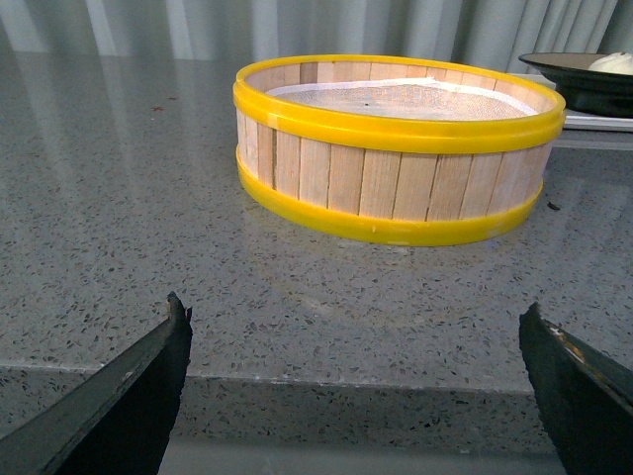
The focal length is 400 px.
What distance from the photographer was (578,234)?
235 millimetres

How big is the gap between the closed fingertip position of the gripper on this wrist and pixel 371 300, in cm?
7.6

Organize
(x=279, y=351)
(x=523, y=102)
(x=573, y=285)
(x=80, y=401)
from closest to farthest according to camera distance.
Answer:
(x=80, y=401) → (x=279, y=351) → (x=573, y=285) → (x=523, y=102)

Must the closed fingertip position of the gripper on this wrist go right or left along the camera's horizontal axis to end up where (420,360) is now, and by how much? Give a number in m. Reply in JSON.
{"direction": "right", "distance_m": 0.030}

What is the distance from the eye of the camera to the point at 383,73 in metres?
0.366

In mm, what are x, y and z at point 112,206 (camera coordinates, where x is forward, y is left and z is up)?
(239, 124, 23)

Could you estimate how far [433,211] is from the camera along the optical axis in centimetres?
20.3

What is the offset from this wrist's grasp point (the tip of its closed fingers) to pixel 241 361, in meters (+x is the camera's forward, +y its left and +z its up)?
(0.043, 0.036, -0.022)

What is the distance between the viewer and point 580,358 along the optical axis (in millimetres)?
80

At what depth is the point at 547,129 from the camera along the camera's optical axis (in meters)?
0.204

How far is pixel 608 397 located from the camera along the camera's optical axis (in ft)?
0.239

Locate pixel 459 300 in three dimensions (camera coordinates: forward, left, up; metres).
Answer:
(0.178, -0.065, -0.026)

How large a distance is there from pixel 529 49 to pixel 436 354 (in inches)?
28.91

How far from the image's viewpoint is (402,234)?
209 mm

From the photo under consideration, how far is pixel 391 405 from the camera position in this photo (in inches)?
5.59

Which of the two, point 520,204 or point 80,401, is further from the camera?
point 520,204

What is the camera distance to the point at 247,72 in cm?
28.0

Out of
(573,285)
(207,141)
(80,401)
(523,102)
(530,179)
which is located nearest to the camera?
(80,401)

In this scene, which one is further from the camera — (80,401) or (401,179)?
(401,179)

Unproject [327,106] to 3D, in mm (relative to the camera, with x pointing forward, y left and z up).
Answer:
(348, -10, 121)

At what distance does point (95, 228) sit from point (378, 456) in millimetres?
184

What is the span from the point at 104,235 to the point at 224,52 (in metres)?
0.636

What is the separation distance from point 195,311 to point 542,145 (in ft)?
0.635

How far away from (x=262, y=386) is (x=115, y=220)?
0.144 m

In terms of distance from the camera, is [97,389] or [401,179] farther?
[401,179]

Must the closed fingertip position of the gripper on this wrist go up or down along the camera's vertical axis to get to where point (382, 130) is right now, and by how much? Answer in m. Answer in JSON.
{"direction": "up", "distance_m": 0.074}

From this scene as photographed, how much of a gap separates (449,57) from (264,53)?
33.9 centimetres
